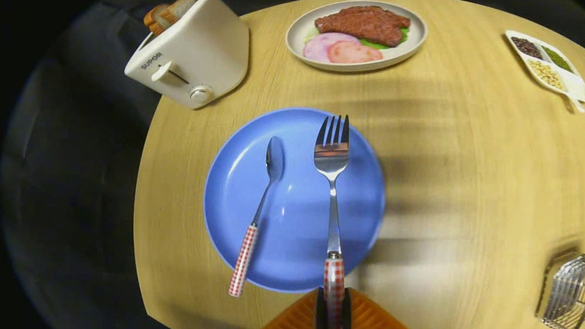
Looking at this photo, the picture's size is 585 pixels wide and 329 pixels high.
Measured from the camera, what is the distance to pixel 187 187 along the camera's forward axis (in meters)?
0.332

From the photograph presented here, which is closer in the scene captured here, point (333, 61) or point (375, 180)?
point (375, 180)

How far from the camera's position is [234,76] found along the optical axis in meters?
0.322

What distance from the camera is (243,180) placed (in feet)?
0.910

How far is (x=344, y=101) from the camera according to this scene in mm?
268

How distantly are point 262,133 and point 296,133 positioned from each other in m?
0.043

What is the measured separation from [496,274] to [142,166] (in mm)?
599

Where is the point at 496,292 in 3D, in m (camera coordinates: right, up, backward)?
(0.203, -0.143, -0.130)

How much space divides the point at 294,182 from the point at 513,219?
24.5 centimetres

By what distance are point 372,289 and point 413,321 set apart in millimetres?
64

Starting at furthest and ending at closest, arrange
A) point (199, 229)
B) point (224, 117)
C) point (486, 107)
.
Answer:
1. point (224, 117)
2. point (199, 229)
3. point (486, 107)

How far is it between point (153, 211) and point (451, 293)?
1.522 feet

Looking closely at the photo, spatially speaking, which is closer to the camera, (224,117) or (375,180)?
(375,180)

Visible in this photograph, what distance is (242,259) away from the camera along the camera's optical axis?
0.716 ft

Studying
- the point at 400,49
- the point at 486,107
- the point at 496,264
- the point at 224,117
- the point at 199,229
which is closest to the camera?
the point at 496,264

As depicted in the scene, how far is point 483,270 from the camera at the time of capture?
147 mm

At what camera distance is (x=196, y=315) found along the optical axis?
26.5 cm

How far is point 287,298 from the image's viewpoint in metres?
0.221

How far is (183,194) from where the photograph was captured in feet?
1.089

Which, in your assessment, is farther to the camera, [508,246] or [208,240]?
[208,240]

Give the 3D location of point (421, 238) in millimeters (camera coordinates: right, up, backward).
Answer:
(123, -80, -186)

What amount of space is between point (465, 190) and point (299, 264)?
0.194 metres

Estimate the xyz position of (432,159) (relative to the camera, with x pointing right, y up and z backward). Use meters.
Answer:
(0.141, 0.010, -0.207)
